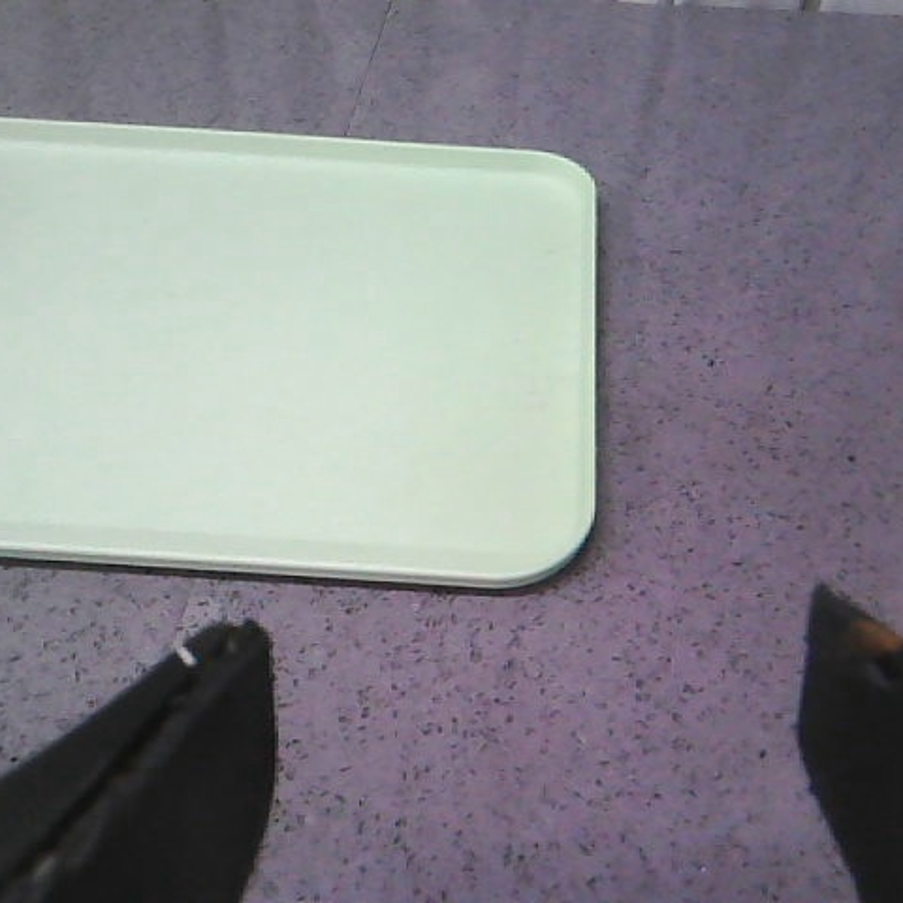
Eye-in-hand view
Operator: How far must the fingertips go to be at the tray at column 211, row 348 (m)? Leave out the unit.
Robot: 0.302
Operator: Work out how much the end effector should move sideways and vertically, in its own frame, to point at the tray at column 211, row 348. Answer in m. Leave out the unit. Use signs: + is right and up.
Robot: (-0.129, -0.032)
